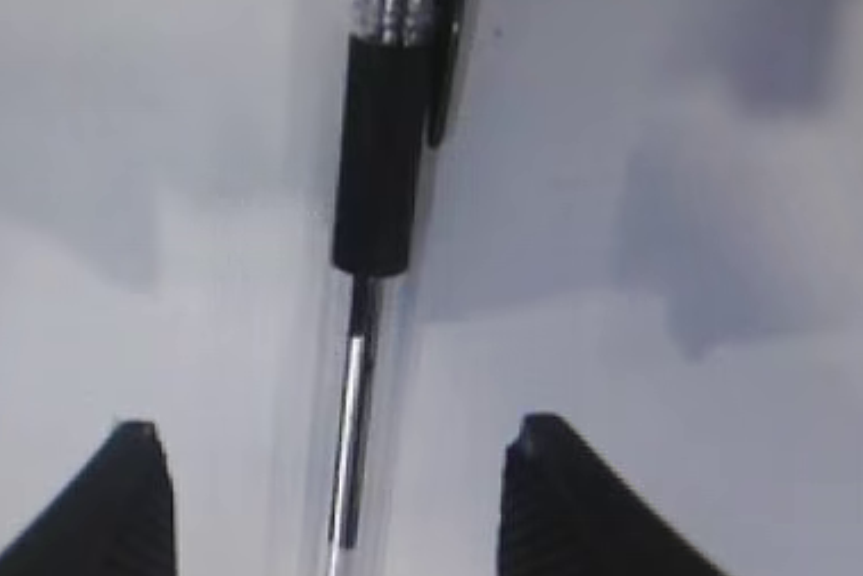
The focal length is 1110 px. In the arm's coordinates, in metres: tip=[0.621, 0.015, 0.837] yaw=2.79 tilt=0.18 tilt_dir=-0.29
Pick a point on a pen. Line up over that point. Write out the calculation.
Pen: at (381, 146)
Going straight down, the gripper lands at: (369, 299)
Offset right in the picture ≈ 0.002 m
Offset up in the picture ≈ 0.024 m
Picture right, in the arm's axes = (cos(yaw), sin(yaw)) = (cos(2.79), sin(2.79)) = (-0.939, 0.344)
Picture up, in the arm's axes = (-sin(yaw), cos(yaw)) = (-0.344, -0.939)
Move = offset right · picture right + offset up · picture up = 0.002 · (-0.939, 0.344) + 0.024 · (-0.344, -0.939) = (-0.010, -0.022) m
Target = tip + move = (0.621, 0.015) + (-0.010, -0.022) = (0.611, -0.007) m
Length of the move = √((-0.010)² + (-0.022)²) = 0.024 m
Lined up to begin with (within 0.02 m)? 0.024 ≥ 0.02, so no
